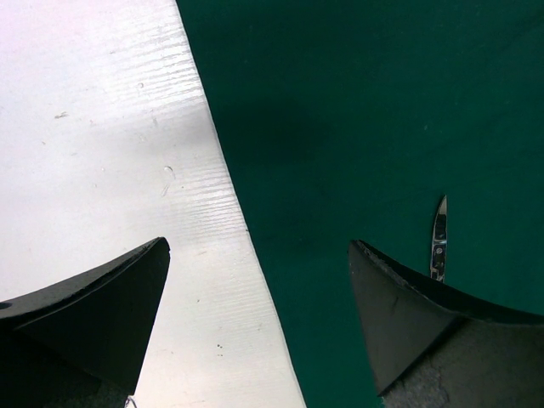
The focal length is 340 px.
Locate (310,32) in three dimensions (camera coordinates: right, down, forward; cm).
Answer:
(2.4, -10.2, 19.4)

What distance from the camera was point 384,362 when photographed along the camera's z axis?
0.104 meters

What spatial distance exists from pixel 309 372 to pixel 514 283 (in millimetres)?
189

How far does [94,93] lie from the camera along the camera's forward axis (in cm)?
20.4

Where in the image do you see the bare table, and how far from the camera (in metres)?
[102, 127], 0.212 metres

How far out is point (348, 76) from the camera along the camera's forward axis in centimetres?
20.4

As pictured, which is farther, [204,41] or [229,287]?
[229,287]

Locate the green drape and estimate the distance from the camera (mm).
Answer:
[365, 102], 210 mm

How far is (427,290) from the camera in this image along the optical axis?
0.288 ft

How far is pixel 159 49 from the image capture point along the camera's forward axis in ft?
0.641

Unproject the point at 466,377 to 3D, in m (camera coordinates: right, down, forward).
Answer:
(0.037, 0.032, 0.063)

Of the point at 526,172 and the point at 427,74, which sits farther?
the point at 526,172

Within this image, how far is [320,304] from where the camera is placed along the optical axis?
0.273 m

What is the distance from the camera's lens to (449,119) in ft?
0.707

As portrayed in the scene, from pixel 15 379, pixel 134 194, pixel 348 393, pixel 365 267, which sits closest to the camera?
pixel 15 379

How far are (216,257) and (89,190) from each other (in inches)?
3.96

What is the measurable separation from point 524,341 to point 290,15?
194 millimetres

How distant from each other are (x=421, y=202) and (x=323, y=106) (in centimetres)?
10.0

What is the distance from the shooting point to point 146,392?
12.25 inches
